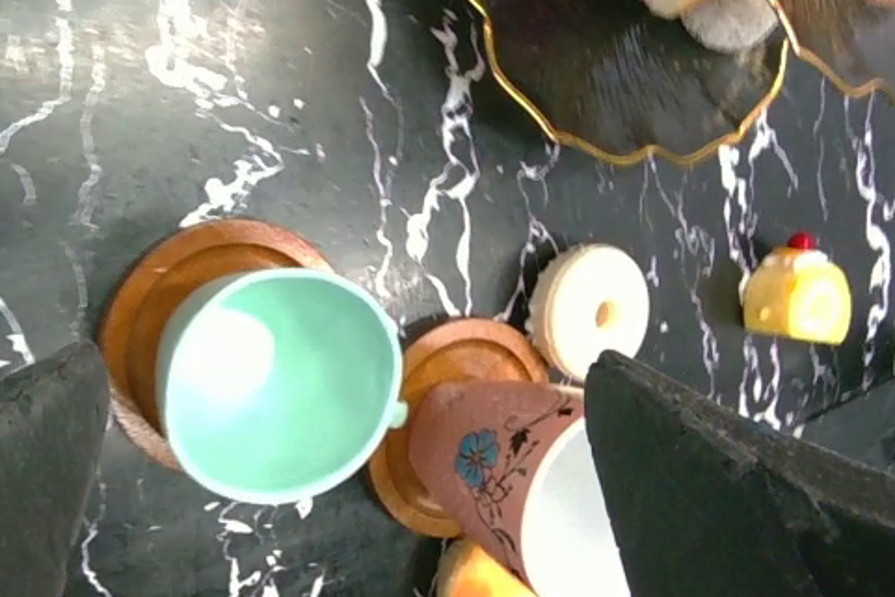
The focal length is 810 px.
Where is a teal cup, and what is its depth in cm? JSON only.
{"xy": [280, 356], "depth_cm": 34.2}
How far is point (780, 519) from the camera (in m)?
0.082
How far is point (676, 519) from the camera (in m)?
0.107
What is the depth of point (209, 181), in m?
0.334
